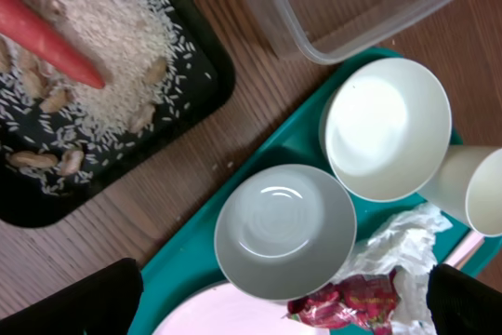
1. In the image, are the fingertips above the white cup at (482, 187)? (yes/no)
No.
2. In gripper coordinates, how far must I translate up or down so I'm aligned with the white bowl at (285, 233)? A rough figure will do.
In the tool frame, the vertical correction needed to align with the white bowl at (285, 233) is 4 inches down.
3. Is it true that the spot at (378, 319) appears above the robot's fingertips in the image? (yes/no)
No.
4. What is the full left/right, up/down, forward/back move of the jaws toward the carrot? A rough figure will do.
6 inches left, 3 inches up and 5 inches forward in the hand's frame.
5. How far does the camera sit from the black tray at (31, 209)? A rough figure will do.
Somewhere near 8 inches.
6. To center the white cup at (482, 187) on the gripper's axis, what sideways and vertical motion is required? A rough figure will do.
Aligning the claw with the white cup at (482, 187) in the gripper's own frame takes 7 inches right and 3 inches down.
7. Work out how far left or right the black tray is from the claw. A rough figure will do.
My estimate is 7 inches left.
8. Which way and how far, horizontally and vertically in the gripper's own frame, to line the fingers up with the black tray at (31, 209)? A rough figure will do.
To center the black tray at (31, 209) on the tool axis, the gripper moves 7 inches left and 2 inches down.
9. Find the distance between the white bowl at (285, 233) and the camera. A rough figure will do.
It's about 12 inches away.
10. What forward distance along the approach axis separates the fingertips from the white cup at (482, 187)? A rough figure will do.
About 7 inches, forward only.
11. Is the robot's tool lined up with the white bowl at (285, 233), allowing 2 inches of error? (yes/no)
no
